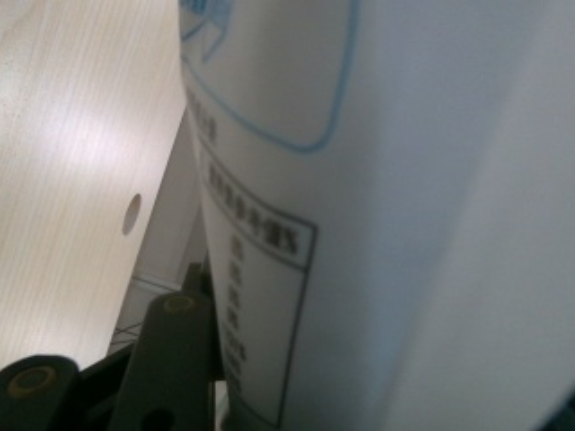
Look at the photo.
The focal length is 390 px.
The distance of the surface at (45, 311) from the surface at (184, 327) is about twenty-four centimetres.
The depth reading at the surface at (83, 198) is twenty-seven centimetres.
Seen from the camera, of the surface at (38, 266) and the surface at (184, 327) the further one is the surface at (38, 266).
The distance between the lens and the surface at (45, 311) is twenty-five centimetres.
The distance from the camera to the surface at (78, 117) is twenty-four centimetres.
